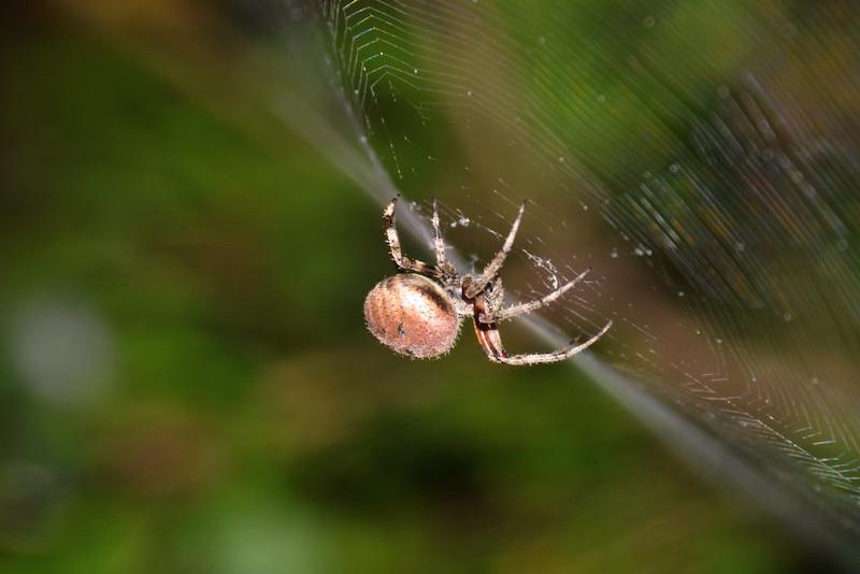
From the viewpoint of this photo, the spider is 4.0 inches away.
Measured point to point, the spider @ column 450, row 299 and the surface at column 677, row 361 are 1.1 inches apart.
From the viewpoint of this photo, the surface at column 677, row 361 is 4.2 inches away.
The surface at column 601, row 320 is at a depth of 4.1 inches.
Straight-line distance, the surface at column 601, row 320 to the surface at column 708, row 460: 1.3 inches.
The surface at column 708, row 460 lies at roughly 4.9 inches from the camera.
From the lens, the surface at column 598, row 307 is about 4.1 inches away.
